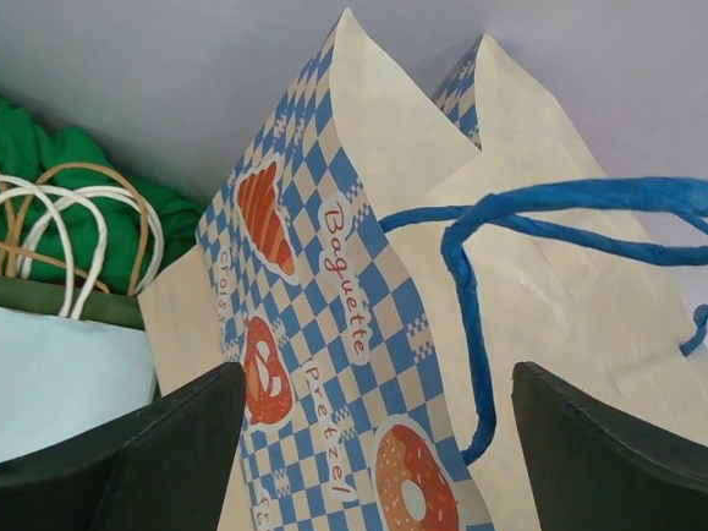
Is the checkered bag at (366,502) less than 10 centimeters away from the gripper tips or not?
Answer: Yes.
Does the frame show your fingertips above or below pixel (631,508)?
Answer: Above.
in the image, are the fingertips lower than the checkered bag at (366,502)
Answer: No.
